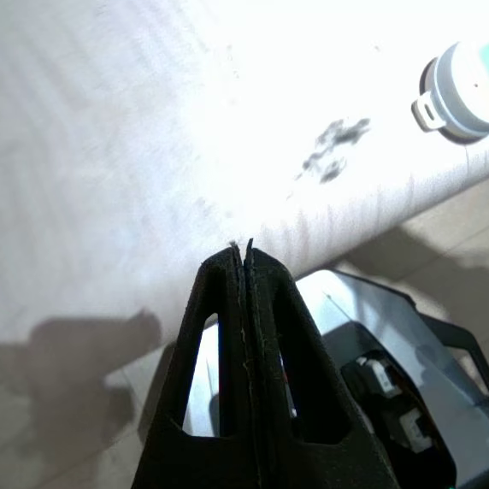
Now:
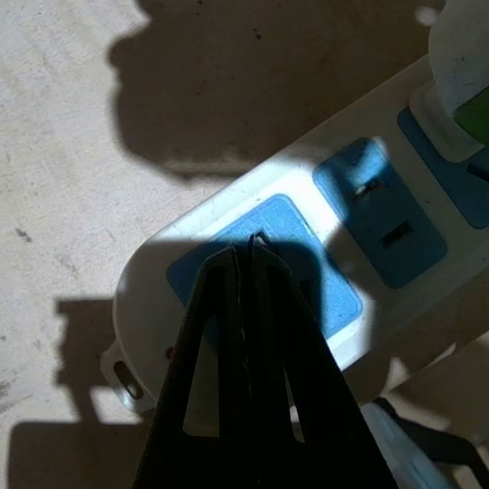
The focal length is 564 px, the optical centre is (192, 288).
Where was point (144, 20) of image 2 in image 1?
out of view
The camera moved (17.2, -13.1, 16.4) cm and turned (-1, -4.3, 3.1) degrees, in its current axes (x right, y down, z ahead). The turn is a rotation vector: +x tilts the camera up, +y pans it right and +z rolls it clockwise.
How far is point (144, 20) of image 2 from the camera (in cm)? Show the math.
Same point in image 1: out of view, so can't triangulate
Depth ≈ 16.7 cm
